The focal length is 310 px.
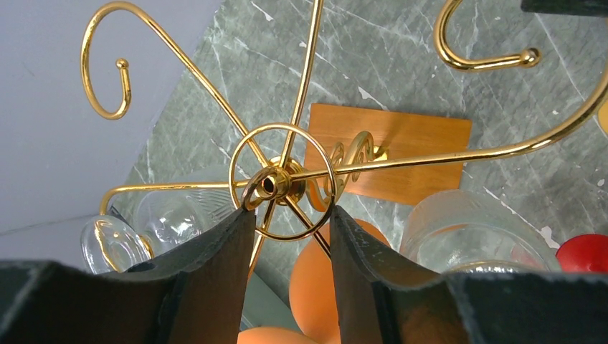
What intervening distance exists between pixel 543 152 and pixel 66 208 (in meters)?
0.781

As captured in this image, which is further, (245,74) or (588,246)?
(245,74)

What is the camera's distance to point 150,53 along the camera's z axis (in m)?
0.482

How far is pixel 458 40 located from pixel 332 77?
169 mm

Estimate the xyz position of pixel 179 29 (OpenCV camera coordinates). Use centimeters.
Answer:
(-19.7, -23.0, 48.9)

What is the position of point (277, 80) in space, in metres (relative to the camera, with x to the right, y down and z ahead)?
(-0.041, -0.146, 0.485)

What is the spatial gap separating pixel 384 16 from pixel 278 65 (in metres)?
0.168

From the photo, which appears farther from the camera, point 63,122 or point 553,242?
point 63,122

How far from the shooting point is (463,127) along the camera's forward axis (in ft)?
1.265

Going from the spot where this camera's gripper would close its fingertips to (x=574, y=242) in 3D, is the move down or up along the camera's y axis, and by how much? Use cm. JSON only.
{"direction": "down", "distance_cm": 6.5}

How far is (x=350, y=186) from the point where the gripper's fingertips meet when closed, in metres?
0.308

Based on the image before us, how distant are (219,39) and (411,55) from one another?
309 millimetres

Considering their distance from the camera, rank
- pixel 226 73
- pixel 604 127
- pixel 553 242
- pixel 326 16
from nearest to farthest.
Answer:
1. pixel 604 127
2. pixel 553 242
3. pixel 326 16
4. pixel 226 73

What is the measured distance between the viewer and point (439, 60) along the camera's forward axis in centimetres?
39.8

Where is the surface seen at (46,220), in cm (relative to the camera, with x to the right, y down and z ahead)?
(-47.8, 8.7, 57.1)

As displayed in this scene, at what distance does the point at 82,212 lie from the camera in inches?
24.65

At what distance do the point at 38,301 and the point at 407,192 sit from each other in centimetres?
41.8

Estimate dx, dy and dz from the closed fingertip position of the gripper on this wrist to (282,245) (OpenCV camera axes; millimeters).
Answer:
(-28, 102, 369)

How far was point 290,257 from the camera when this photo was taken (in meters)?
0.516

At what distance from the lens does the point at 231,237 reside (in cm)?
10.1

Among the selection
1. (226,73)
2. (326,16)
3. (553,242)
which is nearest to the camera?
(553,242)

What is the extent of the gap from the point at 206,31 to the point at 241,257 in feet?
1.667

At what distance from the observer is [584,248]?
0.361 meters

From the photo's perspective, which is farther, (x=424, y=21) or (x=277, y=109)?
(x=277, y=109)

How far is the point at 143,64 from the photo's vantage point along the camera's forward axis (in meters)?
0.486

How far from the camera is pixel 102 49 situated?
42.3 cm

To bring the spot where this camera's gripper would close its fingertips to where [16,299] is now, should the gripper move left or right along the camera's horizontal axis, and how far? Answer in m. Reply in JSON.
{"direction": "left", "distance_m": 0.024}
